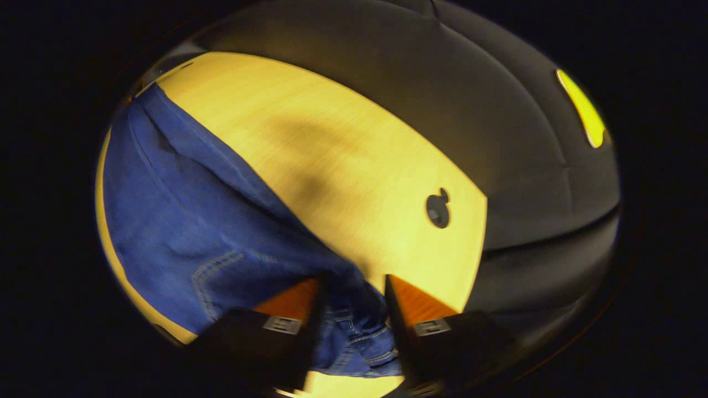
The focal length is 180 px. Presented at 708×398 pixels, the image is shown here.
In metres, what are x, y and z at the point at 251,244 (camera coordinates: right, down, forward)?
(-0.091, 0.042, 0.135)

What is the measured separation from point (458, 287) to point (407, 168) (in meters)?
0.241

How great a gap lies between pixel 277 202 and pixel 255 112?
14.5 cm

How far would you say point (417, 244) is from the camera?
0.218 metres

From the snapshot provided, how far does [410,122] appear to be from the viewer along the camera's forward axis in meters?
0.295

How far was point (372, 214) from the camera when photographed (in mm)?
202

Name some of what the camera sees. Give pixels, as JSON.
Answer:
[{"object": "jeans", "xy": [182, 221]}]

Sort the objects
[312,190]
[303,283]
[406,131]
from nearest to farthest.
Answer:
[303,283] → [312,190] → [406,131]

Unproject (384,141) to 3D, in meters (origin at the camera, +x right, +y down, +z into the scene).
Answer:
(0.044, -0.107, 0.252)

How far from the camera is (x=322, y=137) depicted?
0.206 meters

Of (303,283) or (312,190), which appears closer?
(303,283)

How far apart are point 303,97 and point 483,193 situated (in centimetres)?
44.8

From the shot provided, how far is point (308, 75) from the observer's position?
241 millimetres

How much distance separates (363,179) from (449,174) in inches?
7.80

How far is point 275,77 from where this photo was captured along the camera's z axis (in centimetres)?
21.1

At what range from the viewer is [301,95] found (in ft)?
0.709

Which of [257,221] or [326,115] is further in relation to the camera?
[326,115]

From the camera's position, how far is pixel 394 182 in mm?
234
